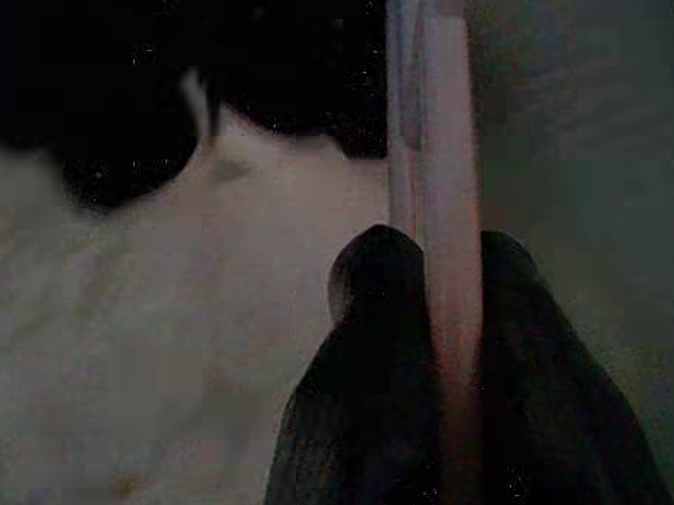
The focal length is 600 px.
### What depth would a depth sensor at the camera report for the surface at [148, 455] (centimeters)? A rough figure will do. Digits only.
66

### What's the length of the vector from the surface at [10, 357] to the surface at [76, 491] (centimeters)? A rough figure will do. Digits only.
17

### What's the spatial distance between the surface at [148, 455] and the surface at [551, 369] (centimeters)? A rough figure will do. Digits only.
67

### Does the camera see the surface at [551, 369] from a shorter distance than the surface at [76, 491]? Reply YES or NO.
YES

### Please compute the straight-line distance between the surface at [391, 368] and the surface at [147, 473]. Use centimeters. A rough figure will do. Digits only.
66

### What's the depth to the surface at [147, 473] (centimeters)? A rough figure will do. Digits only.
65

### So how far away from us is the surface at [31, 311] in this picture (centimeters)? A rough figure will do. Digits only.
72

